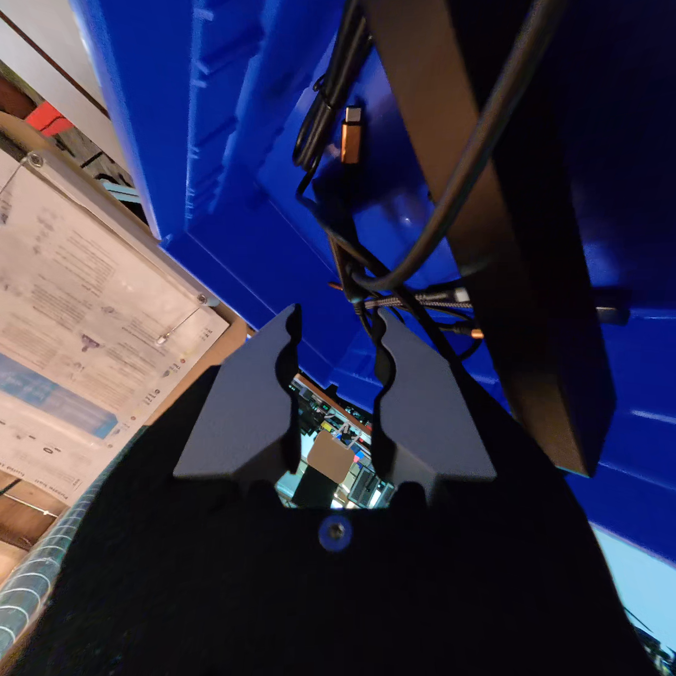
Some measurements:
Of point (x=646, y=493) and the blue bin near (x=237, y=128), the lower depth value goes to point (x=646, y=493).
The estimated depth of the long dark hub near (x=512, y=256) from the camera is 8.0 centimetres.
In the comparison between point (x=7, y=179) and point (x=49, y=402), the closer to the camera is point (x=7, y=179).
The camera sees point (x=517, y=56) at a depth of 4.7 centimetres.
